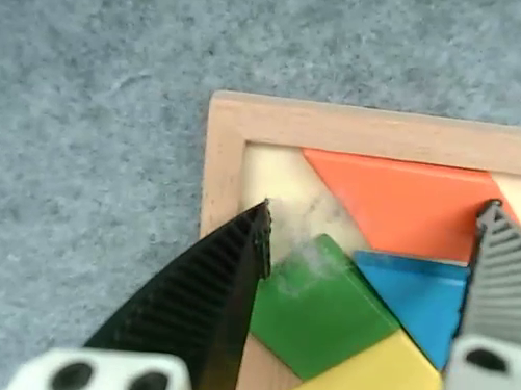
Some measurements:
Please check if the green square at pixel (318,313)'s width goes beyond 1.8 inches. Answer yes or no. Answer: no
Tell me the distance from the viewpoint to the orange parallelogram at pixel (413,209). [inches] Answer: 4.8 inches
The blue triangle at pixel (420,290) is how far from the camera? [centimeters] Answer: 12.8 centimeters
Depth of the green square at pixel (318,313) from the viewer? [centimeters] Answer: 13.1 centimeters
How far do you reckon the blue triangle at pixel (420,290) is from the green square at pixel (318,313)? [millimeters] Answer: 29 millimeters
